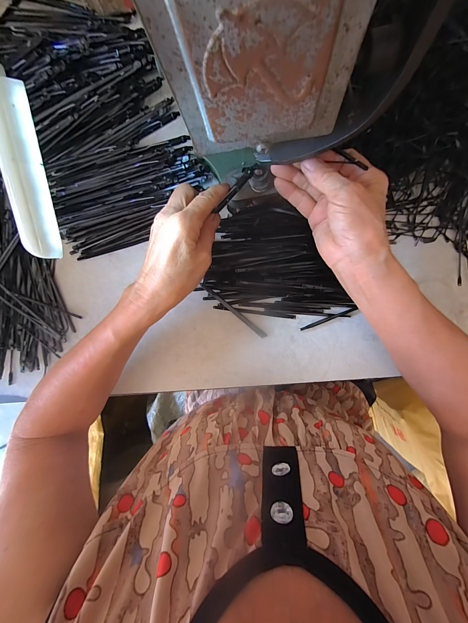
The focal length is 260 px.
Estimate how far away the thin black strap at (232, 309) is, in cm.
32.2
